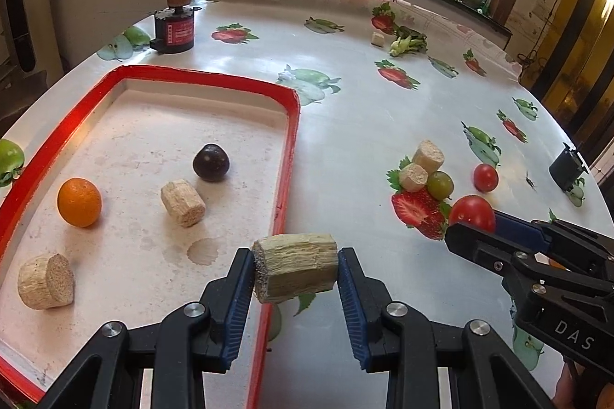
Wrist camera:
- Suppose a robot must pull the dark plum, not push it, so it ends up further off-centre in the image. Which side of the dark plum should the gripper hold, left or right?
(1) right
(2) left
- 2
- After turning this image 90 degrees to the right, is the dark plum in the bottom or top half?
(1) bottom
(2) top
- 2
